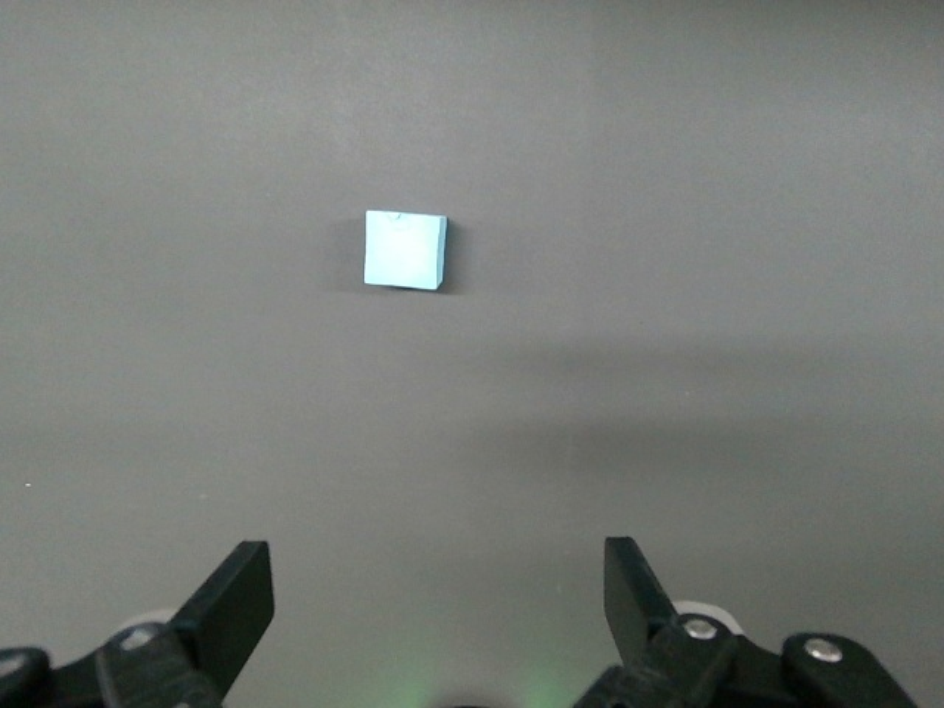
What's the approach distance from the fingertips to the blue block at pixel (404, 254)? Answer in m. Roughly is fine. 0.33 metres
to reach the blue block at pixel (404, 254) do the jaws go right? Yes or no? No
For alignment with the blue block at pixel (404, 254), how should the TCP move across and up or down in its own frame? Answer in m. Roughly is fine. Left by 0.05 metres, up by 0.12 metres
